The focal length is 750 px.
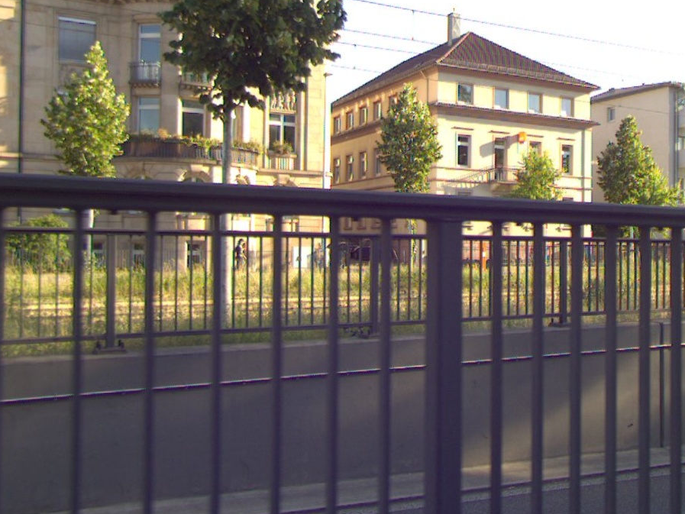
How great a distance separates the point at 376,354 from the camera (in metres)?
7.42

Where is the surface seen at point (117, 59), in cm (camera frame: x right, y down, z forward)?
(-1134, -978, 3981)

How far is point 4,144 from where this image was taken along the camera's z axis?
125 ft

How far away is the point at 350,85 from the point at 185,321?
202 feet

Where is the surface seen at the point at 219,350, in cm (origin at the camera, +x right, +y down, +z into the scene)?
(-105, 78, 676)

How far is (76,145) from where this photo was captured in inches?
824

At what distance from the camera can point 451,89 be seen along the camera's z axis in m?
47.8

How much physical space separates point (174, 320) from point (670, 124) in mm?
56191

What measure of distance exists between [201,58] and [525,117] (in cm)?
4479

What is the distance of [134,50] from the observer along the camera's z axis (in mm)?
39806

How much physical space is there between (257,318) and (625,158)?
24.6 metres

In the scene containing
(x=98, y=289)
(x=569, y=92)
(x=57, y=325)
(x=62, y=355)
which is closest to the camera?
(x=62, y=355)

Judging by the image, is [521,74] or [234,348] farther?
[521,74]

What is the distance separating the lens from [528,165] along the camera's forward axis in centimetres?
4371

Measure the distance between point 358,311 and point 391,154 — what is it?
1717 cm

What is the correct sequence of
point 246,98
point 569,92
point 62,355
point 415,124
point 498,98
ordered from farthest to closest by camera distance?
point 498,98, point 569,92, point 415,124, point 246,98, point 62,355

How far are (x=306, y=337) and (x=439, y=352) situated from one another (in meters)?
1.37

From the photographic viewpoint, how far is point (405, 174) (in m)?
24.7

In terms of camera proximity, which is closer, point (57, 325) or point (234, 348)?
point (234, 348)

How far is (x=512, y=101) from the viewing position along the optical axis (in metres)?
49.7

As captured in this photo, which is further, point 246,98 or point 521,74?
point 521,74

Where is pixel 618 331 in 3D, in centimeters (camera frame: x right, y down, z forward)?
(328, 85, 863)

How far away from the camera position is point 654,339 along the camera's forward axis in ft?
29.2
